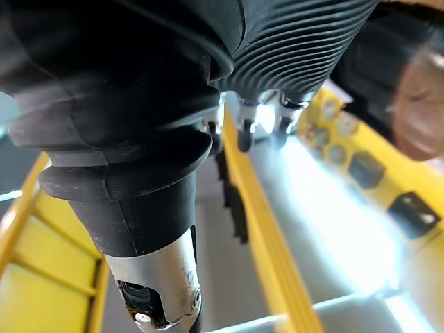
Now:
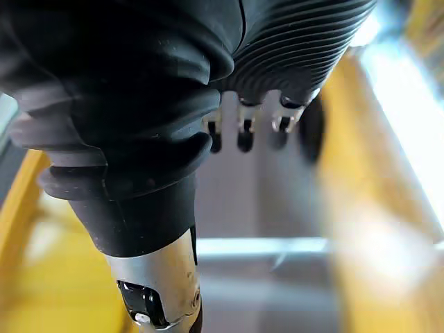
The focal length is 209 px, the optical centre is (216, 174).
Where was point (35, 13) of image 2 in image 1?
on the gripper
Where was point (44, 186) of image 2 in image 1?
on the gripper
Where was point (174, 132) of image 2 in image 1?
on the gripper
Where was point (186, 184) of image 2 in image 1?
on the gripper
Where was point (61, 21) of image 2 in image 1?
on the gripper
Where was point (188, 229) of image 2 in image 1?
on the gripper
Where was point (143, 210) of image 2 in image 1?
on the gripper
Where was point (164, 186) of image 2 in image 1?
on the gripper
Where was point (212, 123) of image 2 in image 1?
on the gripper
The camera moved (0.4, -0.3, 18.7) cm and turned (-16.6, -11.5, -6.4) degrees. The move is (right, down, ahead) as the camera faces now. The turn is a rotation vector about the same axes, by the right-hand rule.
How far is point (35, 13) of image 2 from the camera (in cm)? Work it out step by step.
In image 1: it moves with the camera, so can't triangulate
Depth ≈ 3.8 cm
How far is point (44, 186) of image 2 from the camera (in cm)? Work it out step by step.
In image 1: it moves with the camera, so can't triangulate
Depth ≈ 6.6 cm
